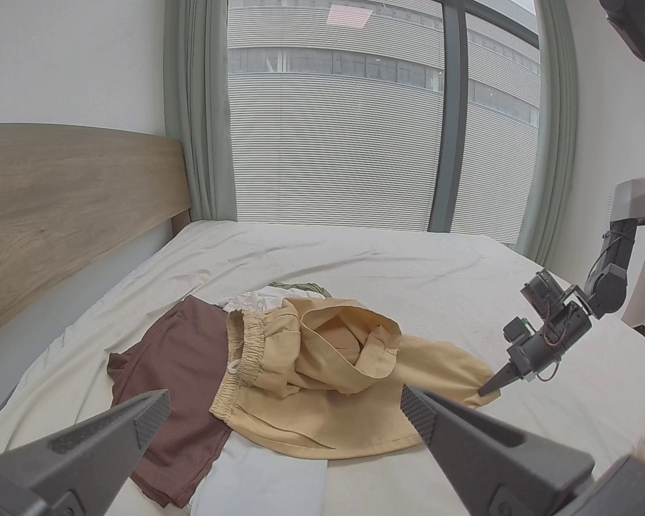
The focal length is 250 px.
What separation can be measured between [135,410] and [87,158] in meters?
0.796

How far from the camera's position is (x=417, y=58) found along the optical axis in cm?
129.5

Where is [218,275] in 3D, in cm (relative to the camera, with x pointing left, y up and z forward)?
(32.2, -5.4, 72.5)

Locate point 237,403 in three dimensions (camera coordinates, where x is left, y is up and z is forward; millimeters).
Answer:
(113, -206, 301)

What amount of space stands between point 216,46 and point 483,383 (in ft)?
5.267

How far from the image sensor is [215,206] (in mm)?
1306

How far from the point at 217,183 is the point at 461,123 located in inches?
59.09

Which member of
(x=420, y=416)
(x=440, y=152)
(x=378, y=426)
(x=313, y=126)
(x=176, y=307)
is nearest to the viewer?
(x=420, y=416)

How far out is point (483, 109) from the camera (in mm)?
1366

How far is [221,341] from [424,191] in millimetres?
1579

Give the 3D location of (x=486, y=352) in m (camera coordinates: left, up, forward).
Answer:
(-0.392, -0.213, 0.517)

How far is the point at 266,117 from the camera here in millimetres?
1297

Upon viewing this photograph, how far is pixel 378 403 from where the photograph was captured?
34.5 centimetres

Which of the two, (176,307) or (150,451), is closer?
(150,451)

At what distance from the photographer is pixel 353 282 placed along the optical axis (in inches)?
30.88

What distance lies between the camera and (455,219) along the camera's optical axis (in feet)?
5.282

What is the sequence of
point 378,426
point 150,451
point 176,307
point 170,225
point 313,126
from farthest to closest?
point 313,126, point 170,225, point 176,307, point 378,426, point 150,451

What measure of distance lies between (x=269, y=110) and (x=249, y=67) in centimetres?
29.1

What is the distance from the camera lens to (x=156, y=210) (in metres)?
0.889

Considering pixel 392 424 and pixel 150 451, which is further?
pixel 392 424

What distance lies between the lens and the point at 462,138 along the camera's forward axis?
1393mm

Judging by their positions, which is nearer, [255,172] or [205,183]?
[205,183]

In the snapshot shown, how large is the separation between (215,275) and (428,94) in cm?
163.3
